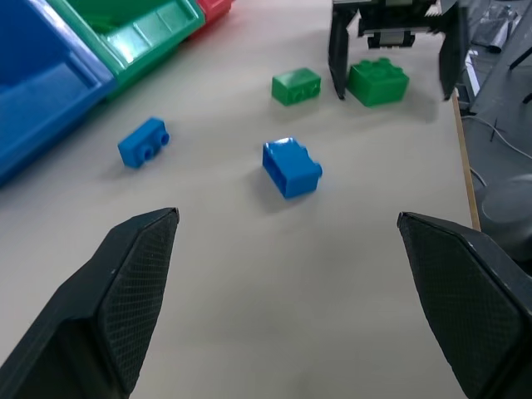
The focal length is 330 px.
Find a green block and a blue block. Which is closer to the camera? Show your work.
Green block: at (377, 82), depth ≈ 23.7 cm
Blue block: at (287, 162), depth ≈ 18.2 cm
Compare the depths: 18.2 < 23.7
Closer to the camera: blue block
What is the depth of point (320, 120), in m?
0.238
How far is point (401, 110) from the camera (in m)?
0.247
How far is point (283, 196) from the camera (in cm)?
18.6
